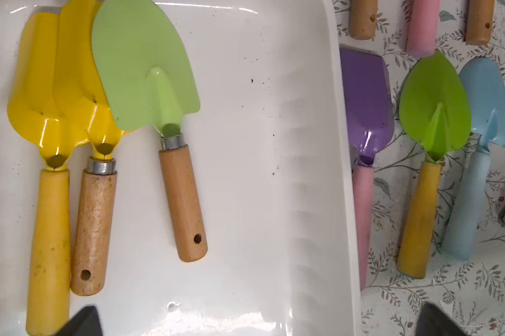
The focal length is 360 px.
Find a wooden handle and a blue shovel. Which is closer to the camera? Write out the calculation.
Wooden handle: pixel (177, 167), depth ~ 24.9 cm
Blue shovel: pixel (480, 77), depth ~ 37.3 cm
Comparison: 24.9 < 37.3
Answer: wooden handle
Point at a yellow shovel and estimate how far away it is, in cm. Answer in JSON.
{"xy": [82, 101], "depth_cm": 22.6}
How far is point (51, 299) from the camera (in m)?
0.22
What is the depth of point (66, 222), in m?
0.23
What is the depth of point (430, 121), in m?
0.34
